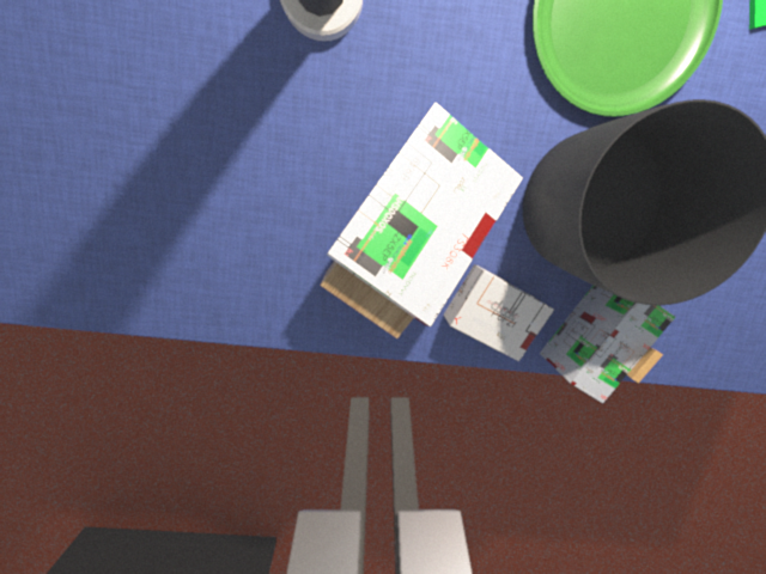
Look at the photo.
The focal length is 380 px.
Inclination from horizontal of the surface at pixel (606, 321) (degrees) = 90
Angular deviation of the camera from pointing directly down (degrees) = 15
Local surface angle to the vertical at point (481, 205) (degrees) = 68
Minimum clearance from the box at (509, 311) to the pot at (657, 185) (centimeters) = 4.8
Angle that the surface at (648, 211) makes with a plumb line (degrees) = 90
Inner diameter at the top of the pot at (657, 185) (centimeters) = 18.5
